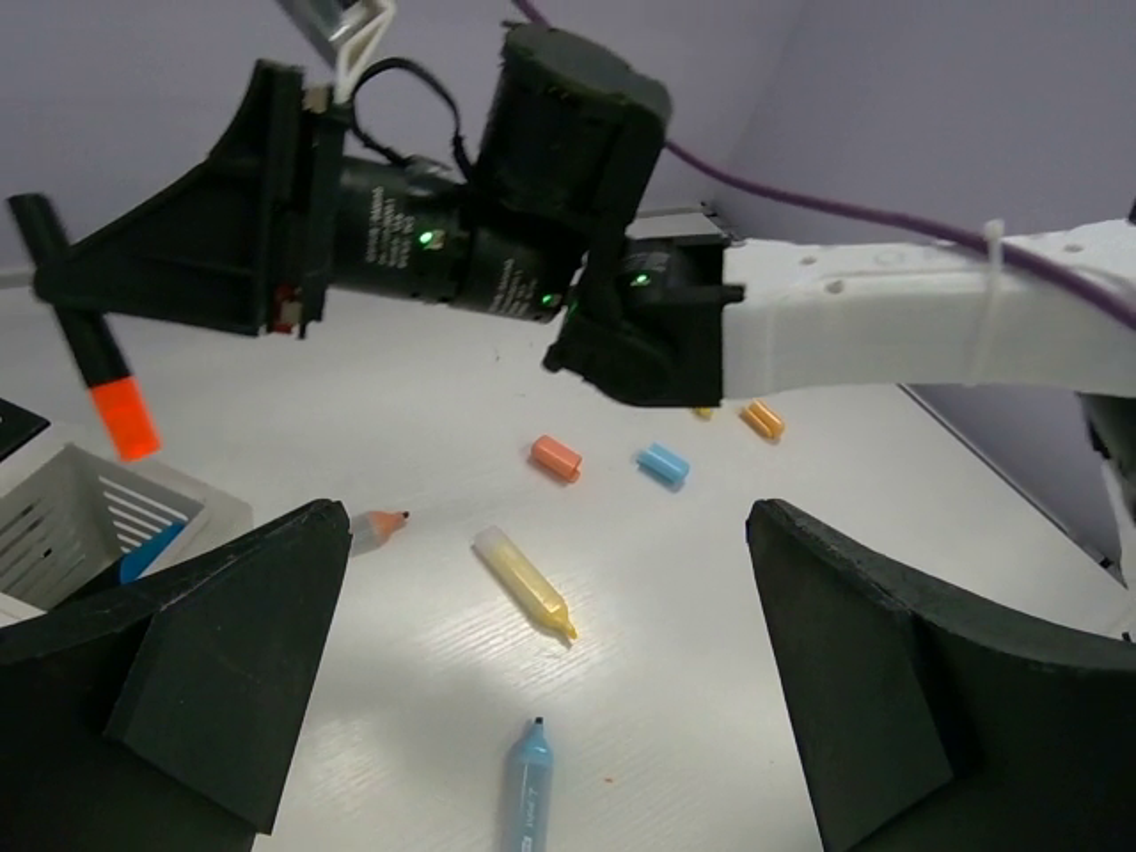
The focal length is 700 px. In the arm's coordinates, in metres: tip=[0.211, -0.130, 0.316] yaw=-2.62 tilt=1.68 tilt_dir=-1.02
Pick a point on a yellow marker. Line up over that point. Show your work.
Yellow marker: pixel (526, 584)
Going straight down, the gripper lands: below the picture
Offset right in the picture: about 0.052 m
Offset up in the picture: about 0.180 m
Picture right, in the arm's axes = (cos(yaw), sin(yaw)) = (cos(-2.62), sin(-2.62)) = (-0.867, -0.498)
Picture up, in the arm's axes = (-sin(yaw), cos(yaw)) = (0.498, -0.867)
Move = offset right * picture right + offset up * picture up = 0.052 * (-0.867, -0.498) + 0.180 * (0.498, -0.867) = (0.045, -0.182) m
New position = tip + move = (0.211, -0.130) + (0.045, -0.182) = (0.256, -0.312) m
Distance to move = sqrt(0.045^2 + (-0.182)^2) = 0.187 m
Lined up before the move (within 0.02 m)? 0.187 >= 0.02, so no
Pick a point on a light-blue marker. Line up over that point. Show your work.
Light-blue marker: pixel (529, 771)
Going straight down, the gripper lands: below the picture
Offset right in the picture: about 0.061 m
Offset up in the picture: about 0.055 m
Picture right, in the arm's axes = (cos(yaw), sin(yaw)) = (cos(-2.62), sin(-2.62)) = (-0.867, -0.498)
Picture up, in the arm's axes = (-sin(yaw), cos(yaw)) = (0.498, -0.867)
Move = offset right * picture right + offset up * picture up = 0.061 * (-0.867, -0.498) + 0.055 * (0.498, -0.867) = (-0.025, -0.078) m
New position = tip + move = (0.211, -0.130) + (-0.025, -0.078) = (0.186, -0.208) m
Distance to move = sqrt((-0.025)^2 + (-0.078)^2) = 0.082 m
Lined up before the move (within 0.02 m)? 0.082 >= 0.02, so no
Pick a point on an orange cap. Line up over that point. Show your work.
Orange cap: pixel (119, 403)
Going straight down, the gripper lands: below the picture
Offset right in the picture: about -0.153 m
Offset up in the picture: about 0.110 m
Picture right, in the arm's axes = (cos(yaw), sin(yaw)) = (cos(-2.62), sin(-2.62)) = (-0.867, -0.498)
Picture up, in the arm's axes = (-sin(yaw), cos(yaw)) = (0.498, -0.867)
Move = offset right * picture right + offset up * picture up = -0.153 * (-0.867, -0.498) + 0.110 * (0.498, -0.867) = (0.187, -0.019) m
New position = tip + move = (0.211, -0.130) + (0.187, -0.019) = (0.398, -0.149) m
Distance to move = sqrt(0.187^2 + (-0.019)^2) = 0.188 m
Lined up before the move (within 0.02 m)? 0.188 >= 0.02, so no
